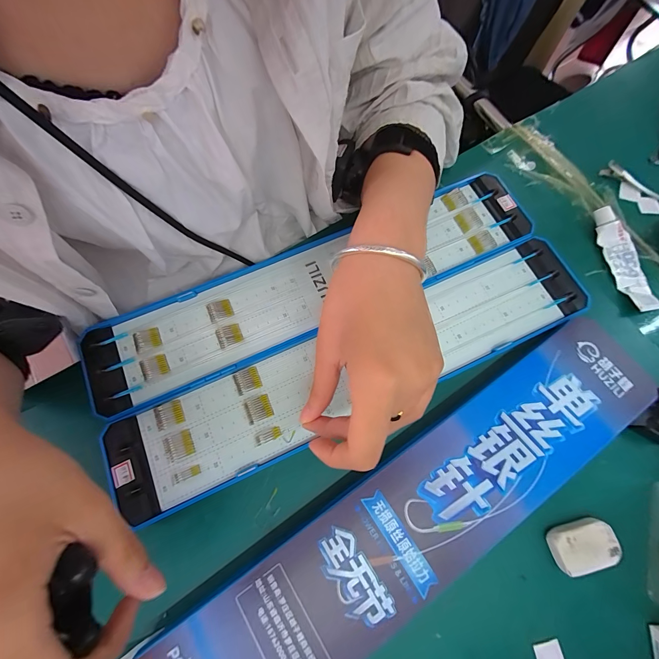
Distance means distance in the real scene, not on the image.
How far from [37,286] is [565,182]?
1.690 feet

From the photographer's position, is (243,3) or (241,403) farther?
(241,403)

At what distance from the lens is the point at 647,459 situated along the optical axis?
271 mm

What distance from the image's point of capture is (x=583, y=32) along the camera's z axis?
1375 millimetres

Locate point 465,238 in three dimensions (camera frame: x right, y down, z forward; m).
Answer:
(0.141, -0.094, 0.318)

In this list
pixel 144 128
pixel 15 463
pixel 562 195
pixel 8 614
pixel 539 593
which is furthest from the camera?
pixel 562 195

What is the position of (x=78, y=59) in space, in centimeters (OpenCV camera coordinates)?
(-13.7, -14.8, 16.8)

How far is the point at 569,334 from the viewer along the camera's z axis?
0.28 m

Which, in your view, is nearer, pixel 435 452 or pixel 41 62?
pixel 41 62

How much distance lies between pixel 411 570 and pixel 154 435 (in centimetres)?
22.5

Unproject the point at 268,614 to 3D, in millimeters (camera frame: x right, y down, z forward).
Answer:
(-41, 194, 209)

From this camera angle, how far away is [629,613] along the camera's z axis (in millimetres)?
233

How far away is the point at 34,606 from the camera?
0.13 meters

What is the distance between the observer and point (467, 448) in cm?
24.0

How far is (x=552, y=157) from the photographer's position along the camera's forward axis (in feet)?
1.17

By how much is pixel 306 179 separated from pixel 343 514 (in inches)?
10.57

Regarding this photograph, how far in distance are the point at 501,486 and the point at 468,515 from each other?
3.4 centimetres

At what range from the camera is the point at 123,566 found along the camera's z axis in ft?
0.54

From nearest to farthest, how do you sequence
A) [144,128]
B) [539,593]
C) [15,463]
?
[15,463] < [144,128] < [539,593]

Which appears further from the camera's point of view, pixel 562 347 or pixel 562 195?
pixel 562 195

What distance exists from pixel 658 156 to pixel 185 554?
2.108 feet

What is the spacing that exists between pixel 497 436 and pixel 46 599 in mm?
281

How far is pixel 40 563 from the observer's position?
0.454 feet
